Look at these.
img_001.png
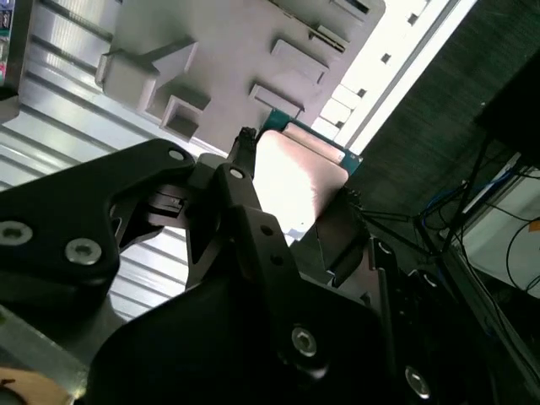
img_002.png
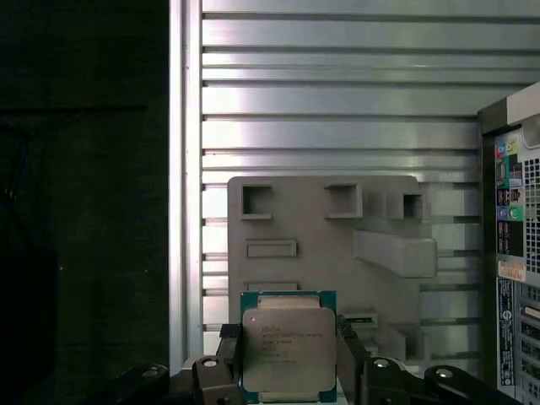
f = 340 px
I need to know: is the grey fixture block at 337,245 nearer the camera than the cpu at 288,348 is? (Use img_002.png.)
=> nope
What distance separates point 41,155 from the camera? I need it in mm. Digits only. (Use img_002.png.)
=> 1192
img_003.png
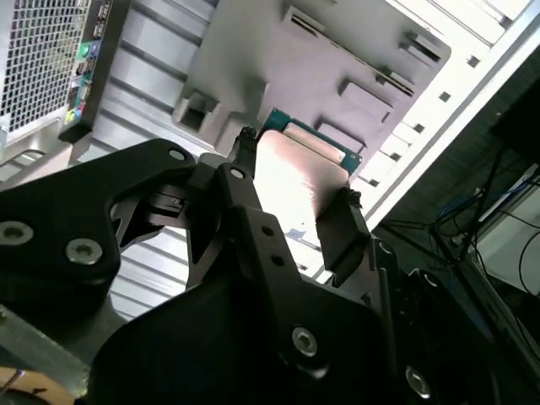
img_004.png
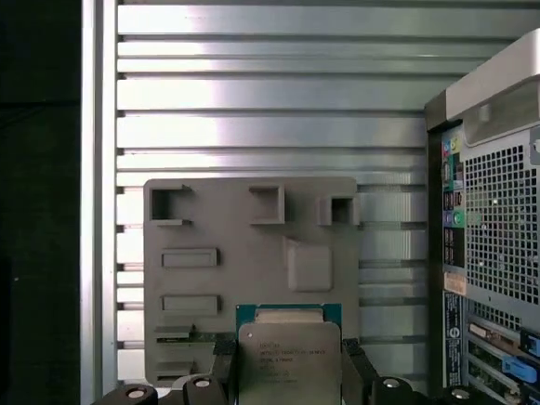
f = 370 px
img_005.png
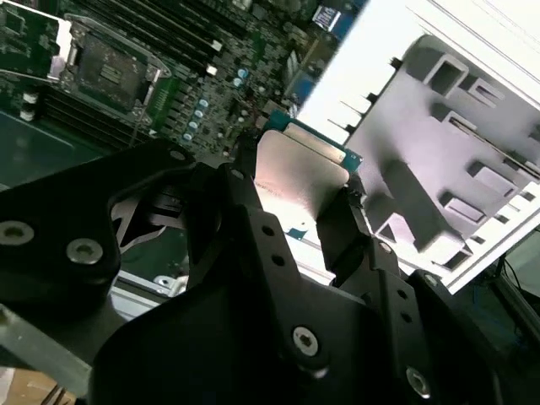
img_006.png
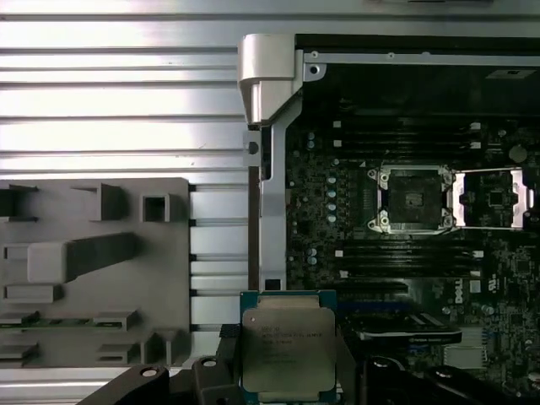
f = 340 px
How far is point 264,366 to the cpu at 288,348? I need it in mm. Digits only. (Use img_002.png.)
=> 14
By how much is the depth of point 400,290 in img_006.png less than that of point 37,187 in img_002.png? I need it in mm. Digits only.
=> 830
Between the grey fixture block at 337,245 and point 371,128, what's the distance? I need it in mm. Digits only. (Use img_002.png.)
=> 141
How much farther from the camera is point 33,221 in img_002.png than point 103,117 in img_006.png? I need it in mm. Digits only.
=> 804
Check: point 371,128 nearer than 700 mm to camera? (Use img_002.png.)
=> yep
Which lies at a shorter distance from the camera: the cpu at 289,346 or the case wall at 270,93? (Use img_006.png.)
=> cpu
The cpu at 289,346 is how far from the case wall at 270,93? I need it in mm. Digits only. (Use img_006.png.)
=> 151
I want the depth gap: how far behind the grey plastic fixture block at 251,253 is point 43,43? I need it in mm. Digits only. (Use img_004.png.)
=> 821
